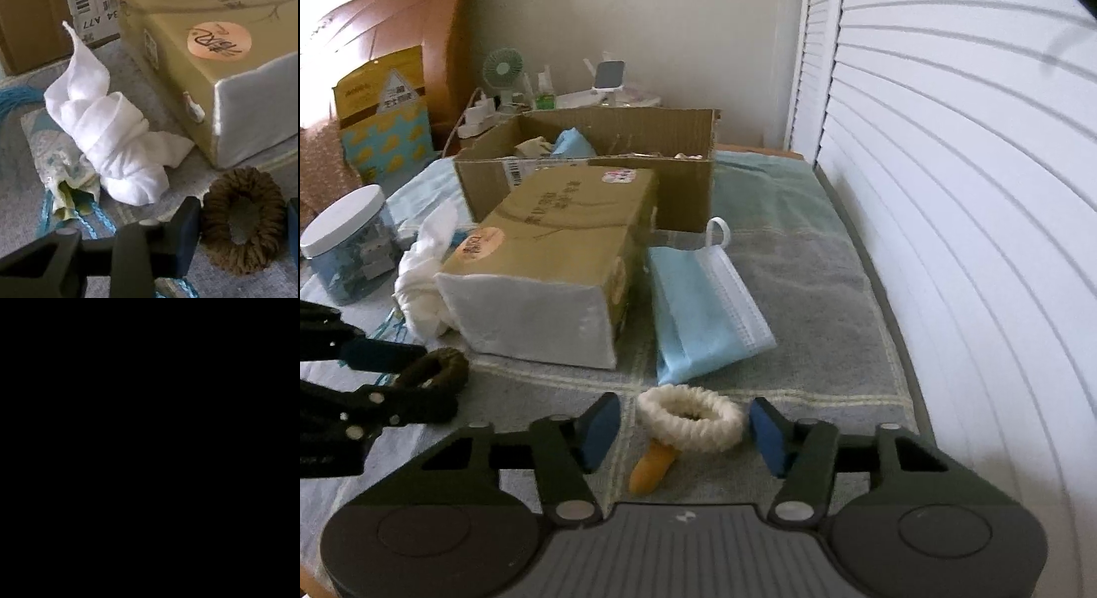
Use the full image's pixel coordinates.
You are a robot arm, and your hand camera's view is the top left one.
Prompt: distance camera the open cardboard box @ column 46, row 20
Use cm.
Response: around 24.2 centimeters

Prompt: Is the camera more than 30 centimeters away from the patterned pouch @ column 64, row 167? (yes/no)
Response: no

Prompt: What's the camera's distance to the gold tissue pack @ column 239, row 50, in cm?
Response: around 15.9 centimeters

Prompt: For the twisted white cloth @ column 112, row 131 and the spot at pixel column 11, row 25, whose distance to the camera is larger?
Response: the spot at pixel column 11, row 25

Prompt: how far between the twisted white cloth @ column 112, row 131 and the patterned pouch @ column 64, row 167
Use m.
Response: around 0.035 meters

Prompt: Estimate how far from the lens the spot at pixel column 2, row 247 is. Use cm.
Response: around 17.9 centimeters

